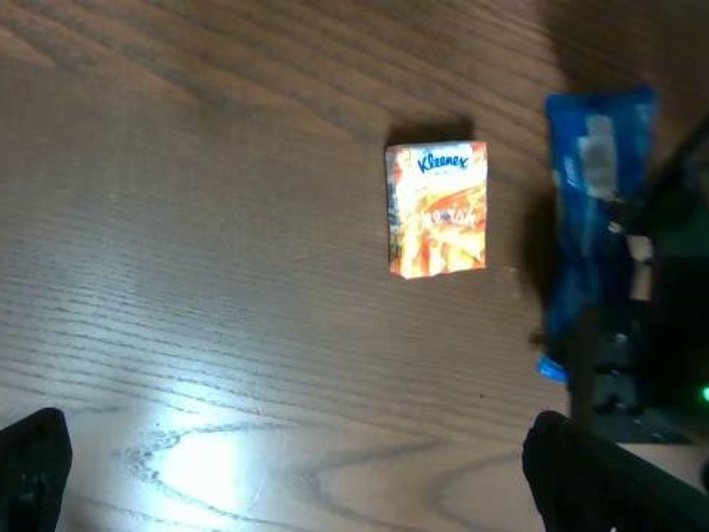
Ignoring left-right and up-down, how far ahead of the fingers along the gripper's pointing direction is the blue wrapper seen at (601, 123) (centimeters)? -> 22.4 cm more.
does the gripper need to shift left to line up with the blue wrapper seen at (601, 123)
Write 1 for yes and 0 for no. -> 0
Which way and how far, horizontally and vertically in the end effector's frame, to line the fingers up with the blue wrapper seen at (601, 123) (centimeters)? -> It's 18.5 cm right and 2.4 cm up in the gripper's frame.
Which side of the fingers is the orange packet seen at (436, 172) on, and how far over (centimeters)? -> That's 7.8 cm right.
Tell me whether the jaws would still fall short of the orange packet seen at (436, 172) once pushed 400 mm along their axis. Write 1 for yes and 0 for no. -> 0
